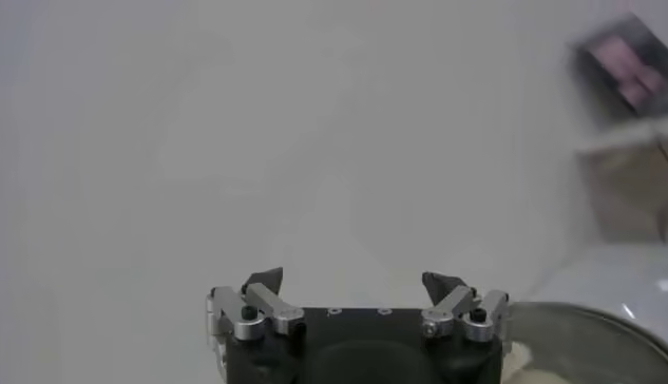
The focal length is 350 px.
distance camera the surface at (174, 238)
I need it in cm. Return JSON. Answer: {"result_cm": 50.5}
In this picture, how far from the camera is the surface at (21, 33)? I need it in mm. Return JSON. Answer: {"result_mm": 481}
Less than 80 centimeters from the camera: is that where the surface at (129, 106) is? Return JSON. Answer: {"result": true}
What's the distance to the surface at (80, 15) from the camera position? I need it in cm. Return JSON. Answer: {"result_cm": 50.9}
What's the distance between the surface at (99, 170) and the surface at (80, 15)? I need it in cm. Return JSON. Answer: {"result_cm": 23.3}
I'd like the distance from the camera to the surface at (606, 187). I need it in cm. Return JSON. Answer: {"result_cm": 87.3}
